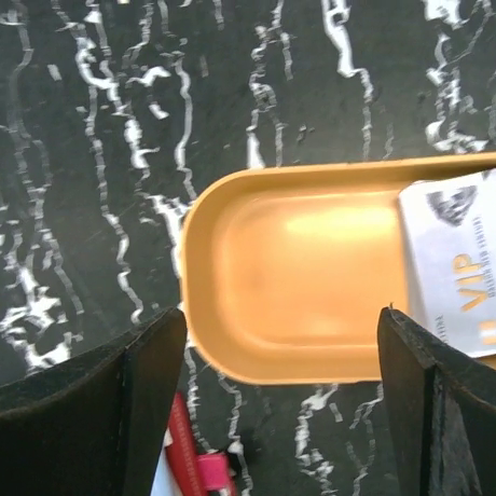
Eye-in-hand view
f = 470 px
The orange tray at column 293, row 275 is how far from the camera?
A: 51.6 in
B: 17.5 in
C: 30.0 in
D: 10.2 in
Answer: D
Is the pointing axis of your fingers within 1.2 in of the orange tray at column 293, row 275?
A: Yes
B: No
Answer: B
